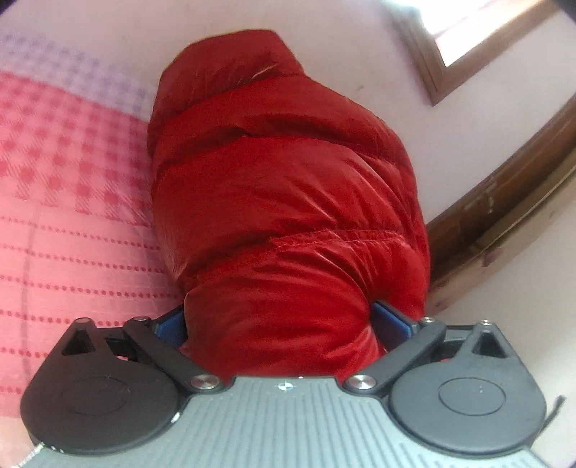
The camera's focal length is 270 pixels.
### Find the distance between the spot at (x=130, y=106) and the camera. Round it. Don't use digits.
Ten inches

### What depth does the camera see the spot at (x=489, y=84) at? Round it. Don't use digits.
Sixteen inches

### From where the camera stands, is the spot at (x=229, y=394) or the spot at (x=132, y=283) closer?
The spot at (x=229, y=394)

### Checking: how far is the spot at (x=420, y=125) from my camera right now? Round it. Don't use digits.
Eighteen inches

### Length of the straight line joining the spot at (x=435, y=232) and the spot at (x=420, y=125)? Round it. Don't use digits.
Twenty inches

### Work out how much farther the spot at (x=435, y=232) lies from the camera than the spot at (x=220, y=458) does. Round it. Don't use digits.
Thirty-two inches

